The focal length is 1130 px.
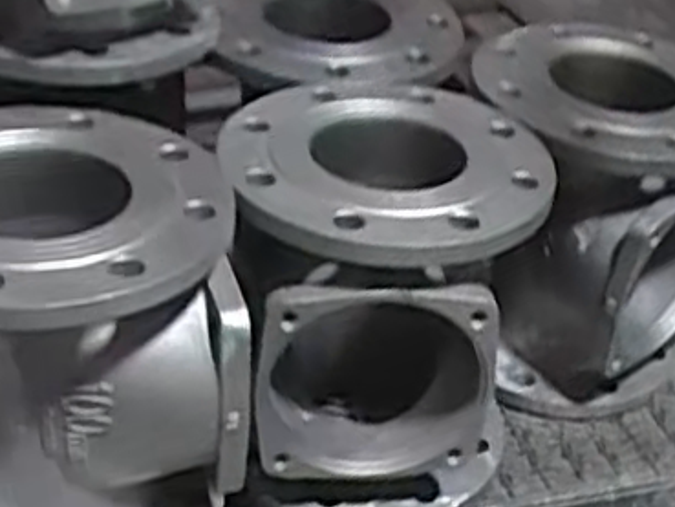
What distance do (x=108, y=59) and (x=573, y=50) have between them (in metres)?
0.354

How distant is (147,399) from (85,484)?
0.259 feet

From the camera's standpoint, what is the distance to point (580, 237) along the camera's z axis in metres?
0.797

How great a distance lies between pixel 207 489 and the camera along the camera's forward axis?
75.4 cm

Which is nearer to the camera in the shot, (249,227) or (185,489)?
(249,227)

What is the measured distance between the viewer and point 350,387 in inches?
33.42

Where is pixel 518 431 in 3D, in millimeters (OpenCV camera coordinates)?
(144, 141, 885)

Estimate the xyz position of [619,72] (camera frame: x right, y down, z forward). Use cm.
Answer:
(21.9, -14.1, 87.1)

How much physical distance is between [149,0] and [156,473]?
1.031ft

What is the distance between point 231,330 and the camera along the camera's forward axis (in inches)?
25.20

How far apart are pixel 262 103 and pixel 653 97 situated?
0.287m

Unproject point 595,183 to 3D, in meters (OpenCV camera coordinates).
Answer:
(0.178, -0.048, 0.770)

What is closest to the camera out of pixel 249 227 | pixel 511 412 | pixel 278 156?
pixel 249 227

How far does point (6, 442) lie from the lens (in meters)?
0.659

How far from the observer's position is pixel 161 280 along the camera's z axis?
0.585m

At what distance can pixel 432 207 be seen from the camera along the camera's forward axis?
2.225 feet

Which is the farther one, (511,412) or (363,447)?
(511,412)

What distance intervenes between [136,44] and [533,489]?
425 mm

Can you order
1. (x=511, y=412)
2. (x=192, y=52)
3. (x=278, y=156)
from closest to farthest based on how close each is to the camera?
(x=278, y=156)
(x=192, y=52)
(x=511, y=412)

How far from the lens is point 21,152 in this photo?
0.678 m

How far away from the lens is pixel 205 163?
69.9cm

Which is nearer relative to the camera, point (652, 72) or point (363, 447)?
point (363, 447)

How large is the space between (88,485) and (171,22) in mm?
331
